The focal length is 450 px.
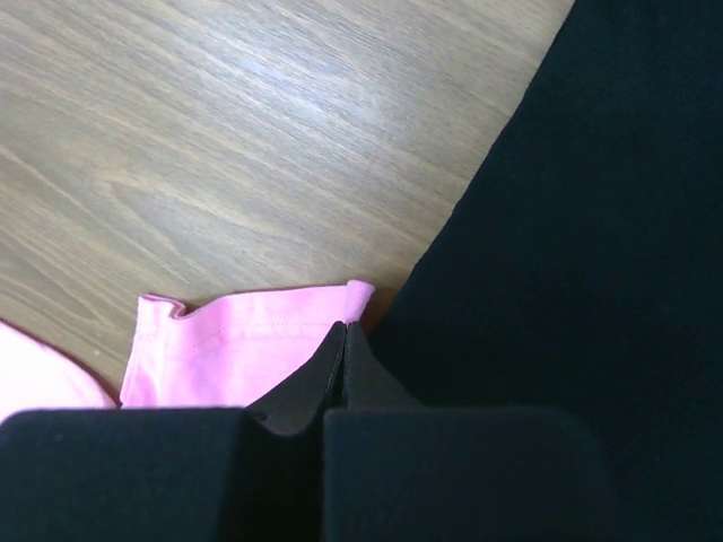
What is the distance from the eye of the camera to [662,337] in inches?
5.98

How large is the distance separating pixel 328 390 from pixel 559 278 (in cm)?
10.3

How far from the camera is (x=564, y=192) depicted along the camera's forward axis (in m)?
0.15

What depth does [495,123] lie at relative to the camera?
16.4 cm

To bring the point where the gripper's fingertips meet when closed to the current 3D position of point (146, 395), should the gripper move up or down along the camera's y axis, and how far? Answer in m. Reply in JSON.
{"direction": "down", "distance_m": 0.045}

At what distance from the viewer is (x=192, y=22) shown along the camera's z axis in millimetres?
184

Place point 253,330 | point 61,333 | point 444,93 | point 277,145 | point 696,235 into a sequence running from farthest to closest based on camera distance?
1. point 61,333
2. point 253,330
3. point 277,145
4. point 444,93
5. point 696,235

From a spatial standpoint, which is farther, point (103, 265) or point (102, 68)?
point (103, 265)

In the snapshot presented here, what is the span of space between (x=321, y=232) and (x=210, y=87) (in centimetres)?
7.7

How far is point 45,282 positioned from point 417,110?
0.21m

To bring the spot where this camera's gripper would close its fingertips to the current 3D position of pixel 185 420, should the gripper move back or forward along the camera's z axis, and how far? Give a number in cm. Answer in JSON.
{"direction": "back", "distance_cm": 11.5}

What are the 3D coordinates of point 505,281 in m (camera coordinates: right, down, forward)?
(0.051, 0.003, 0.161)

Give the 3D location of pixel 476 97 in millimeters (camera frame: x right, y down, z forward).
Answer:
(41, -65, 164)

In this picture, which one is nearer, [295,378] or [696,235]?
[295,378]

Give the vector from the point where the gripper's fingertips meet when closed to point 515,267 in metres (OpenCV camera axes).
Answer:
(0.059, -0.022, 0.009)

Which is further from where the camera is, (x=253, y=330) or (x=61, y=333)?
(x=61, y=333)

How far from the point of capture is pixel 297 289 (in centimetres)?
20.0

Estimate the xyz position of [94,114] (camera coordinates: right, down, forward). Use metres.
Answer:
(-0.125, -0.074, 0.205)

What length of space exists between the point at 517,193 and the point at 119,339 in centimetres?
20.8

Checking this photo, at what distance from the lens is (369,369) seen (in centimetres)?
10.1

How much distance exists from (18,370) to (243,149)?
0.19 m

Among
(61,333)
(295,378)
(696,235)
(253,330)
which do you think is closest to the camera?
(295,378)

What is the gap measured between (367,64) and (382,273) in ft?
0.27

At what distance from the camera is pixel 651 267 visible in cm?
14.8

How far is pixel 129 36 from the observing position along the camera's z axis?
7.56 inches

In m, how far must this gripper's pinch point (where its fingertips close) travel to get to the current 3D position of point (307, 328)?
0.06

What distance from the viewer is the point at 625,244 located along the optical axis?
14.8cm
